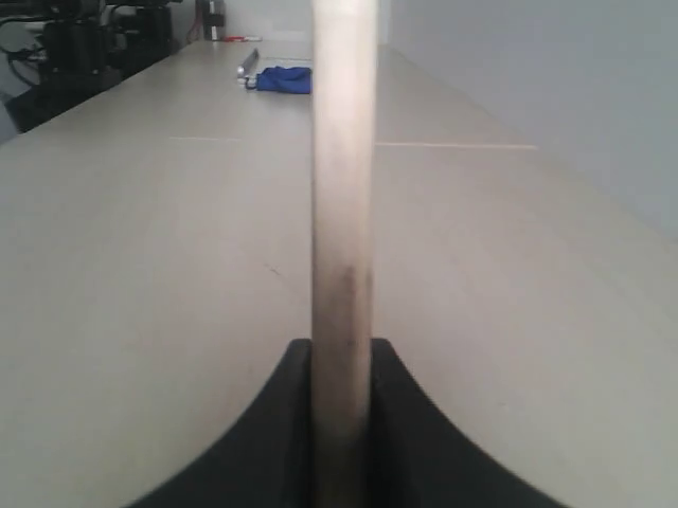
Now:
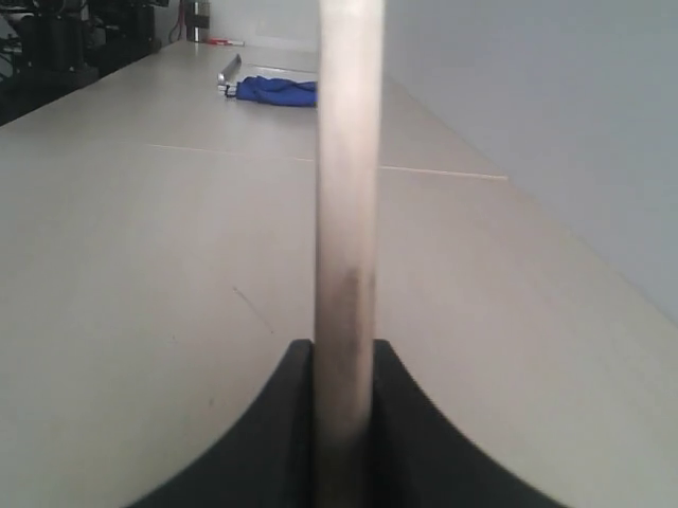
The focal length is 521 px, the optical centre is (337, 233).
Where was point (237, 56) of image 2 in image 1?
[255, 50]
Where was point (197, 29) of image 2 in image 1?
[214, 28]
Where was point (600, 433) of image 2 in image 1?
[647, 386]
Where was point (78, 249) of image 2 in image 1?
[112, 236]
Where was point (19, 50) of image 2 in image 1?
[45, 57]
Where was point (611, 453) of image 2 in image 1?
[660, 405]
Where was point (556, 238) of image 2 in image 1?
[590, 202]
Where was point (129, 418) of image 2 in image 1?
[171, 388]
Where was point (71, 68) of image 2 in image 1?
[95, 71]
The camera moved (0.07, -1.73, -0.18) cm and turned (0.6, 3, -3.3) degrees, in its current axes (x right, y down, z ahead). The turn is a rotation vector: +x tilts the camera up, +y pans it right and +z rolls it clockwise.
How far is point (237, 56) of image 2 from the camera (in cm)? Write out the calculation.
Match in image 1: (255, 50)
Lens distortion: small
Without the rotation = (255, 50) rotated by (-0.6, -3, 3.3) degrees = (238, 49)
Shift in y = 49 - 56 = -7 px, too small to triangulate
Depth: about 146.9 cm
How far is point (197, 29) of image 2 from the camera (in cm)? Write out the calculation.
Match in image 1: (214, 28)
Lens distortion: small
Without the rotation = (214, 28) rotated by (-0.6, -3, 3.3) degrees = (197, 24)
Shift in y = 24 - 29 = -5 px, too small to triangulate
Depth: about 183.5 cm
